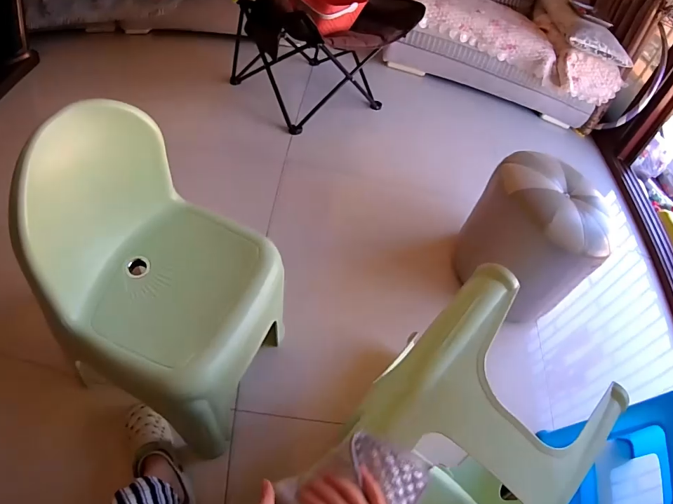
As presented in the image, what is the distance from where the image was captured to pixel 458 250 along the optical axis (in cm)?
113.8

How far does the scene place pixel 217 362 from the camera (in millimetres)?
602

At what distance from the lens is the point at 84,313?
597 millimetres

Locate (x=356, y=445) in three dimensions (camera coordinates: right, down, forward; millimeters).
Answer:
(21, 236, 490)

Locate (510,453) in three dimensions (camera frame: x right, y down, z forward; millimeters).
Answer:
(227, 263, 488)

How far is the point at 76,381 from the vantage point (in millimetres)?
804

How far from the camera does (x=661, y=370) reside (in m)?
2.082

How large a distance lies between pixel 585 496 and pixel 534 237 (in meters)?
0.582

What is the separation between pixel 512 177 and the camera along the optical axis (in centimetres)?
96.8

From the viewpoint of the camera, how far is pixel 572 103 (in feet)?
5.915

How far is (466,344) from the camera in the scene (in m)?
0.579

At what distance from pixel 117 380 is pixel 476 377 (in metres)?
0.553

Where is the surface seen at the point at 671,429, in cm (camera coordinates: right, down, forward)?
(59.6, 30.2, 54.8)

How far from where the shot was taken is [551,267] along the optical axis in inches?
34.82
